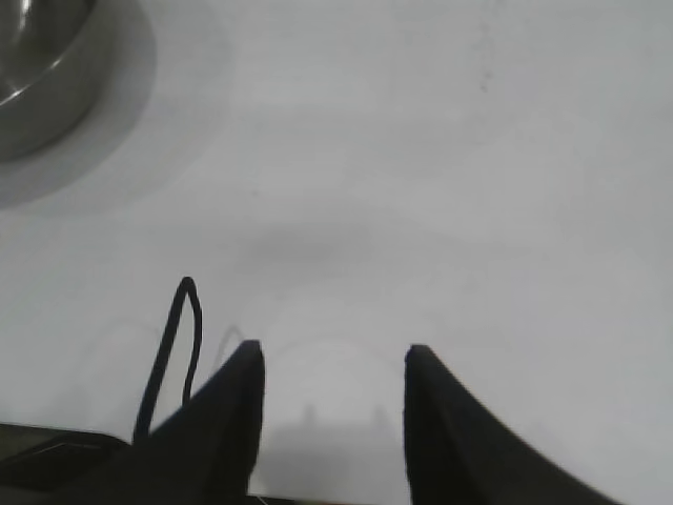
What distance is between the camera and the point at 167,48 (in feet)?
1.09

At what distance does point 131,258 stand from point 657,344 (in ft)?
0.88

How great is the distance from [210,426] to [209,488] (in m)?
0.01

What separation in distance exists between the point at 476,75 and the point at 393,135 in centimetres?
6.7

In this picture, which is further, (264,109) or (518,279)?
(264,109)

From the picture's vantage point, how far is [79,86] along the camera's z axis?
0.29m

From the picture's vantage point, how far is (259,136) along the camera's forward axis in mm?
312

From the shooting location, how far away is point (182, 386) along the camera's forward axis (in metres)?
0.26

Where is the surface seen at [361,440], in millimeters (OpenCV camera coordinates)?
(10, 92, 251)

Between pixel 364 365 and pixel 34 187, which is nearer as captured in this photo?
pixel 364 365

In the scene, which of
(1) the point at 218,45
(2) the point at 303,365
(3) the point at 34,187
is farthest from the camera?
(1) the point at 218,45

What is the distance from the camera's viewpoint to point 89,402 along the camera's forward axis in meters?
0.26

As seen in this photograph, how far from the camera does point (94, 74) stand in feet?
0.97

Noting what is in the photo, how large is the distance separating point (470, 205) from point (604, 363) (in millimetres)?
102

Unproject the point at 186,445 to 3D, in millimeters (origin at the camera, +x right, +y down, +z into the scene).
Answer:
(-22, 29, 77)

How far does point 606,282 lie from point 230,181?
0.21 meters

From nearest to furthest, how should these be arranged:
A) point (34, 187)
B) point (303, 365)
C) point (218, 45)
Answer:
1. point (303, 365)
2. point (34, 187)
3. point (218, 45)

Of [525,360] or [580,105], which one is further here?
[580,105]

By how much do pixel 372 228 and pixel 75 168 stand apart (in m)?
0.17

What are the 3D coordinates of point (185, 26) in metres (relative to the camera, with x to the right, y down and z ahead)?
(-0.097, -0.134, 0.341)

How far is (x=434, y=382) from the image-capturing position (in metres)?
0.10

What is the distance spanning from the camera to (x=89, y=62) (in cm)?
28.2

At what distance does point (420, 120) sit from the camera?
0.32 m
